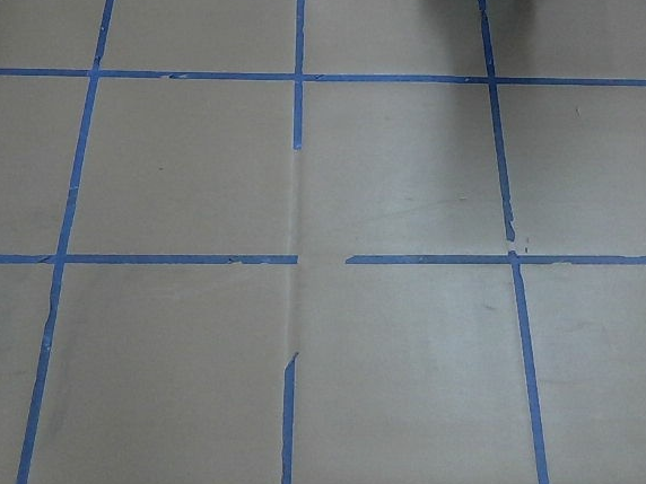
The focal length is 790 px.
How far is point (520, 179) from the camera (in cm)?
91.1
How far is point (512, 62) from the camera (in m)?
0.99
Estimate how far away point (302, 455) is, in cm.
75.3
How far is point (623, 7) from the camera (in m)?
1.05
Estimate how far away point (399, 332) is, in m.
0.82
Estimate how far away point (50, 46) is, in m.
0.98
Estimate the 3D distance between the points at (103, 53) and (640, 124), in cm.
66.6
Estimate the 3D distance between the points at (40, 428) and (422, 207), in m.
0.45
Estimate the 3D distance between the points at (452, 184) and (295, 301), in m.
0.23
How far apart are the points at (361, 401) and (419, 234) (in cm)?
19.1
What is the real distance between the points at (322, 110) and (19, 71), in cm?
36.9
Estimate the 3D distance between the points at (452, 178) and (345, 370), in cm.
25.1
